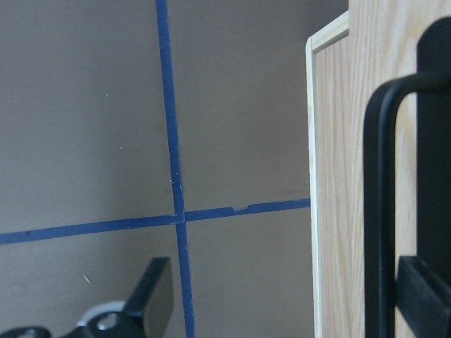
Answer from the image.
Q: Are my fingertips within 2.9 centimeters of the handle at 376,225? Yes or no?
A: no
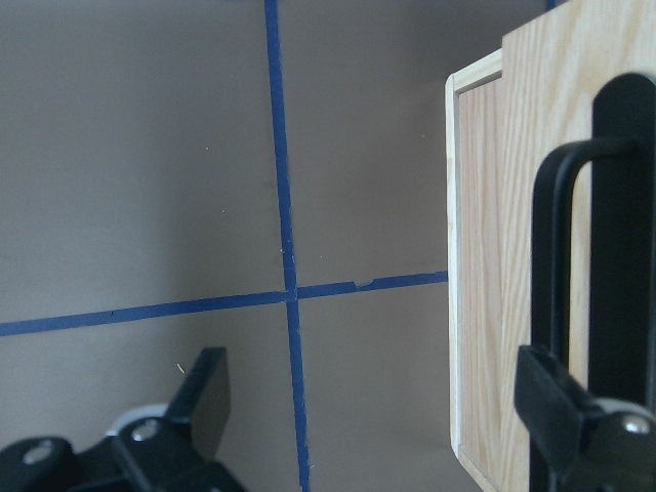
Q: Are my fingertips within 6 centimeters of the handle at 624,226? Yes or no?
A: no
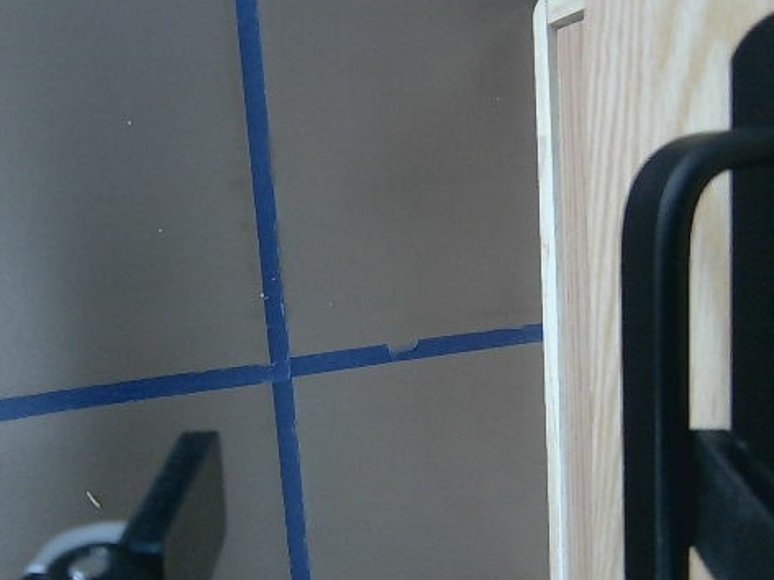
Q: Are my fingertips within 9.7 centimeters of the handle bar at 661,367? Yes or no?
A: yes
